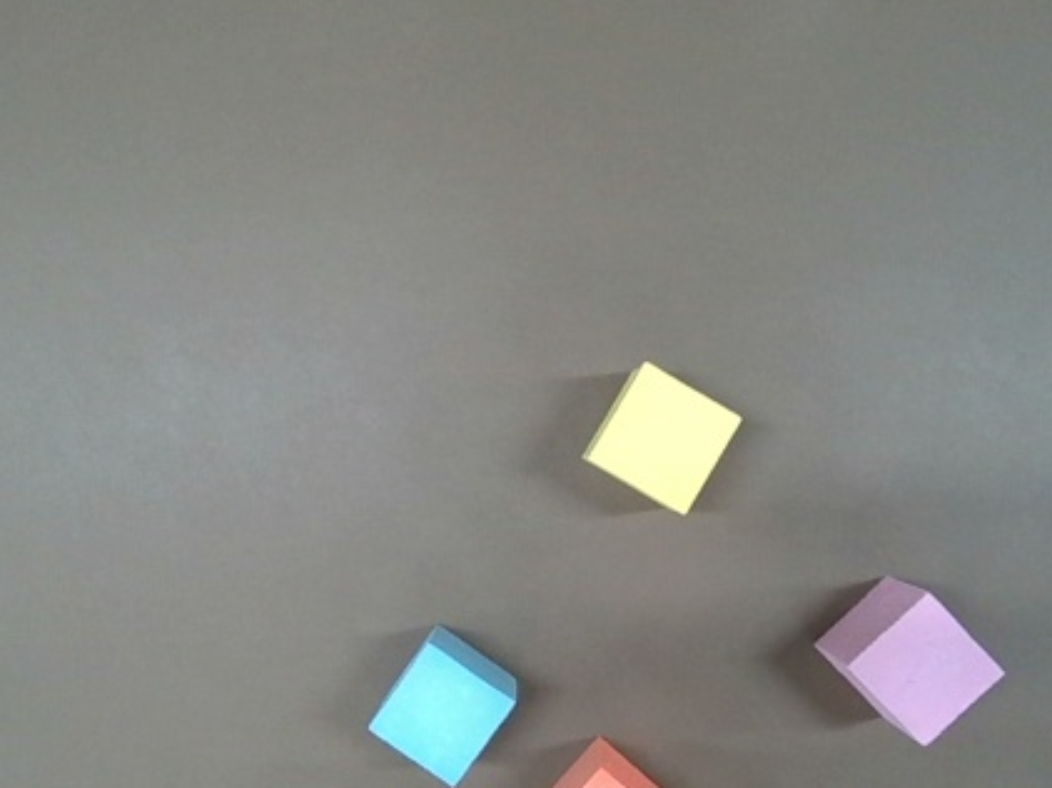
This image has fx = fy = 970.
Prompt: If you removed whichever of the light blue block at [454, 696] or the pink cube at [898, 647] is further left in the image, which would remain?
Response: the pink cube

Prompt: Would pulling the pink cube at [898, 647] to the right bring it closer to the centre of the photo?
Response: no

